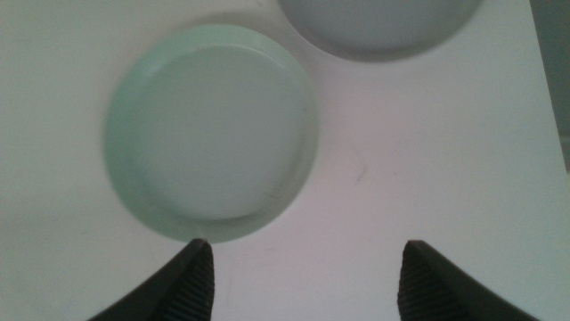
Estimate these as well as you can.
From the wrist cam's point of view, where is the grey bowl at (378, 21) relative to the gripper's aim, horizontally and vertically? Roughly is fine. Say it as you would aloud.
Right: seven centimetres / up: six centimetres
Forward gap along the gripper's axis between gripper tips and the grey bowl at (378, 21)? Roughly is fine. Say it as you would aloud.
Twenty-seven centimetres
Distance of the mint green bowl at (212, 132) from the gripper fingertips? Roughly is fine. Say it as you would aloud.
Twenty-five centimetres
